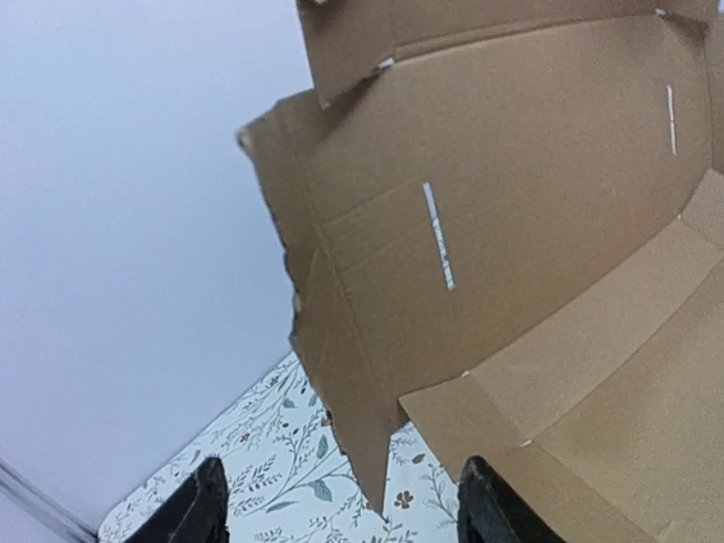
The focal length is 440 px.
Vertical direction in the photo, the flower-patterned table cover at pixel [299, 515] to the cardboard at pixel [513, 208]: up.
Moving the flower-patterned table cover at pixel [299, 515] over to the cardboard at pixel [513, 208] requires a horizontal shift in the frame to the right.
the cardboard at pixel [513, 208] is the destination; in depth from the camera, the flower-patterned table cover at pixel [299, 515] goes closer
